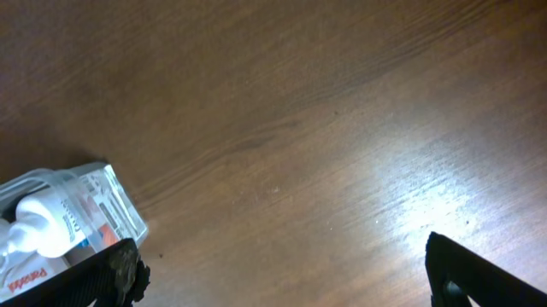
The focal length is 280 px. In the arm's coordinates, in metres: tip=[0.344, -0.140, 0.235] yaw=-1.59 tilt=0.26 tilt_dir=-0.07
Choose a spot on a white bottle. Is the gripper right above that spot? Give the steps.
White bottle: pixel (46, 233)
Where the gripper would land: (269, 148)
Offset right in the picture ≈ -0.200 m
Offset up in the picture ≈ -0.062 m
Picture right, in the arm's axes = (cos(yaw), sin(yaw)) = (cos(-1.59), sin(-1.59)) = (-0.019, -1.000)
Picture up, in the arm's axes = (-sin(yaw), cos(yaw)) = (1.000, -0.019)
Move = offset right × picture right + offset up × picture up = -0.200 × (-0.019, -1.000) + (-0.062) × (1.000, -0.019) = (-0.058, 0.201) m
Goal = tip + move = (0.344, -0.140) + (-0.058, 0.201) = (0.286, 0.061) m
Length of the move = √((-0.058)² + 0.201²) = 0.209 m
Lined up (within 0.02 m)? 0.209 ≥ 0.02, so no
